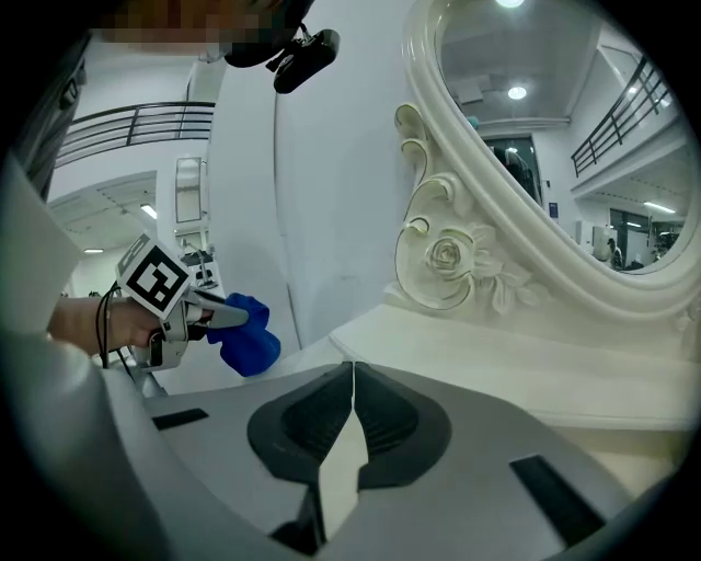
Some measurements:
the spot at pixel (326, 395) vs the spot at pixel (254, 172) nearer: spot at pixel (326, 395)
the spot at pixel (433, 309) vs the spot at pixel (340, 308) nearer: spot at pixel (433, 309)
the spot at pixel (342, 167) vs the spot at pixel (261, 180) nearer: spot at pixel (342, 167)
the spot at pixel (462, 220) distance from viewpoint (inches): 7.1
the spot at pixel (342, 167)–the spot at pixel (462, 220) distance (inches): 11.7
Distance (the spot at pixel (261, 180), the spot at pixel (340, 308)) (inches): 21.9
Distance (the spot at pixel (326, 395), the spot at pixel (433, 309)) (inches): 8.1
